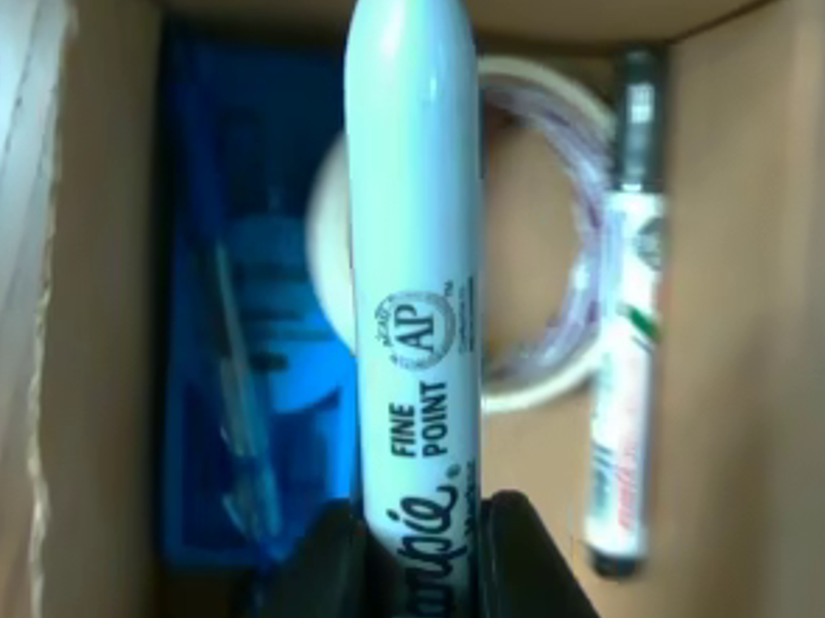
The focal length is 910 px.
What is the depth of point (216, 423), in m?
0.24
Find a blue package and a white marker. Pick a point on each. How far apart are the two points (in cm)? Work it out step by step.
Blue package: pixel (267, 107), depth ≈ 24.3 cm
White marker: pixel (412, 54), depth ≈ 7.6 cm
Offset across the image ≈ 4.6 cm
Depth offset = 24.3 − 7.6 = 16.7 cm
Total distance = √(offset across the image² + depth offset²) = √(4.6² + 16.7²) = 17.3 cm
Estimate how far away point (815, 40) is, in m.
0.17
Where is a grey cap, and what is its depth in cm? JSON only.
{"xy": [641, 132], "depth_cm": 23.4}
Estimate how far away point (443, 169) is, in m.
0.08
